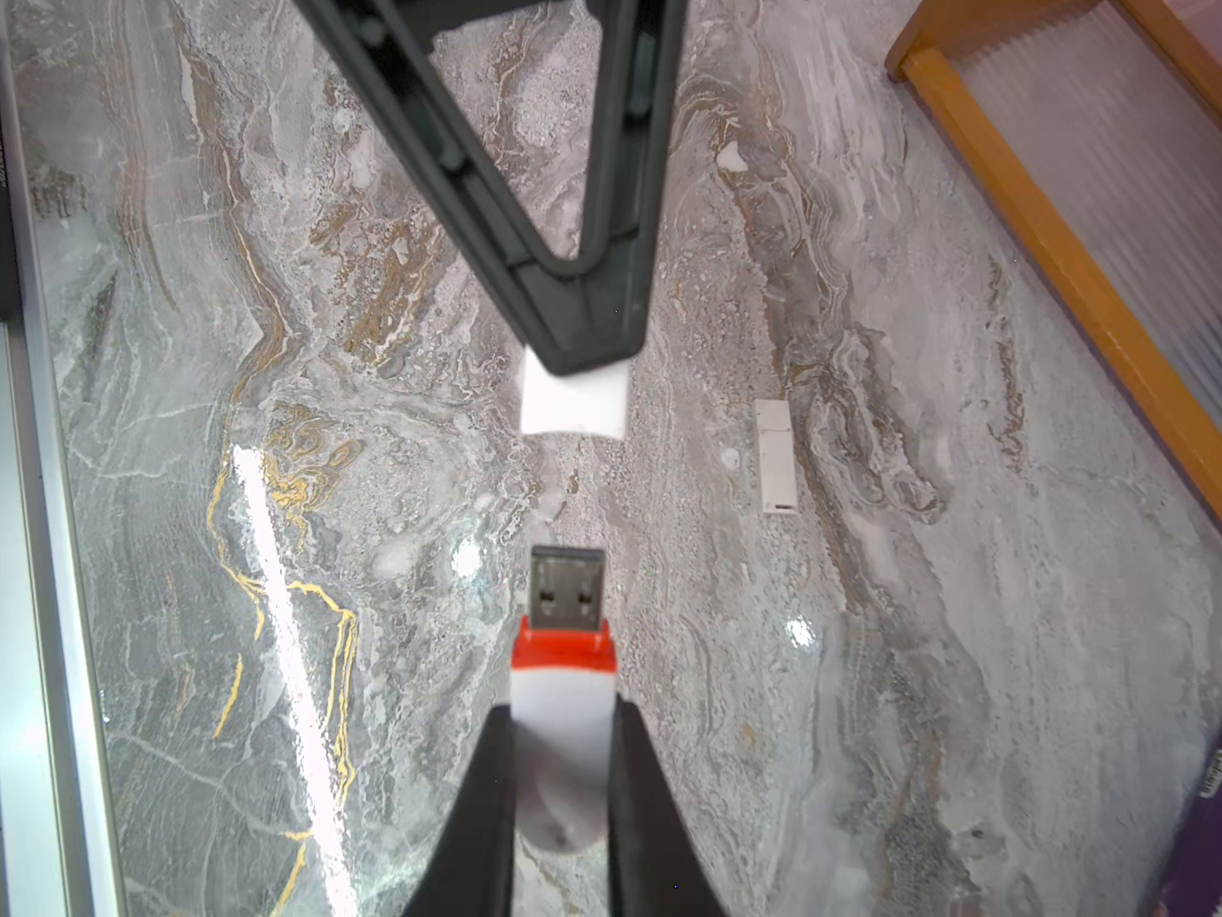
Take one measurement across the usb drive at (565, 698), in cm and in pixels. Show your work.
True size ≈ 1.7 cm
Edge pixels: (510, 696), (615, 701)
Size in pixels = √((615 − 510)² + (701 − 696)²) = 105 px
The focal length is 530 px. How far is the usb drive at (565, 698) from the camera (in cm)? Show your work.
Distance = focal length × true size ÷ size in pixels = 530 × 1.7 ÷ 105 = 8.6 cm
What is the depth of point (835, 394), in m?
0.286
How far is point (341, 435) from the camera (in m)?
0.267
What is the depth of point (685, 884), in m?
0.056
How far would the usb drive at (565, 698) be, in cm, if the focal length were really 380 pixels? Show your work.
Distance = focal length × true size ÷ size in pixels = 380 × 1.7 ÷ 105 = 6.2 cm
